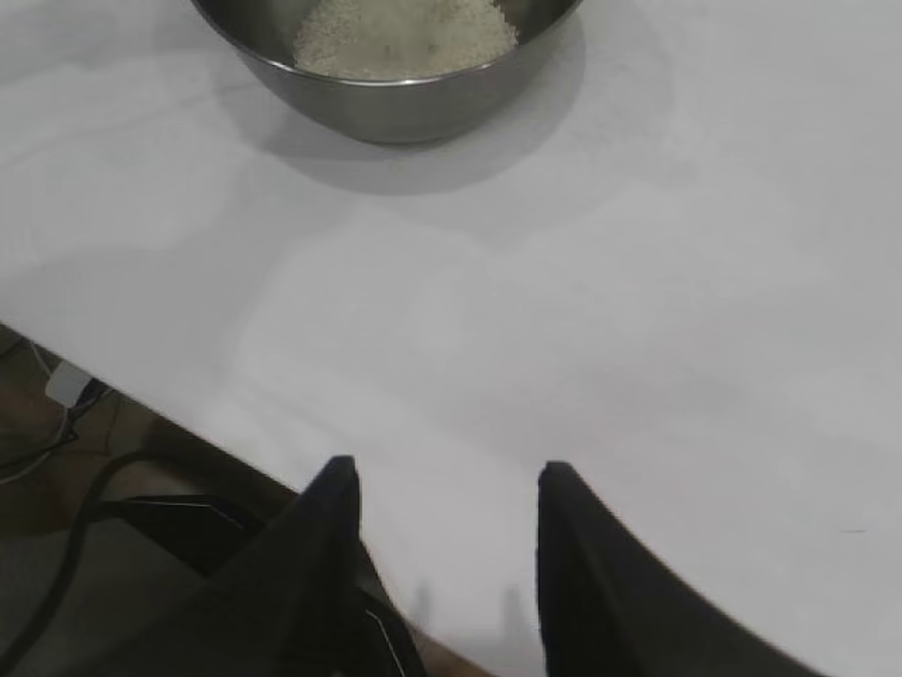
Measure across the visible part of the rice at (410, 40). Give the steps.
True size: about 10.7 cm
Edge pixels: (295, 40), (516, 40)
Size in the image = 516 - 295 = 221 px
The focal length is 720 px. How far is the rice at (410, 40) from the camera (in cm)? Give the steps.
Distance from the camera = focal length * true size / size in the image = 720 * 10.7 / 221 = 34.9 cm
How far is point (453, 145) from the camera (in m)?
0.335
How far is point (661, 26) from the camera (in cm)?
36.6
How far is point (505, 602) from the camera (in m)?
0.253
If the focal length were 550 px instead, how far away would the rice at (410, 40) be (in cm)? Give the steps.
Distance from the camera = focal length * true size / size in the image = 550 * 10.7 / 221 = 26.6 cm
